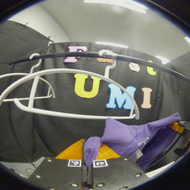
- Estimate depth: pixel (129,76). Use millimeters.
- 1042 mm.
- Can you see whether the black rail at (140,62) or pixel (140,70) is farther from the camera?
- It would be pixel (140,70).
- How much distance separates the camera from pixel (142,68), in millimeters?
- 1047 mm from the camera.
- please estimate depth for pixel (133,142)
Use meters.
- Roughly 0.145 m.
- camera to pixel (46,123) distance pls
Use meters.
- That's 0.874 m.
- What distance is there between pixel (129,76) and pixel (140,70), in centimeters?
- Around 23.3 cm, point to point.
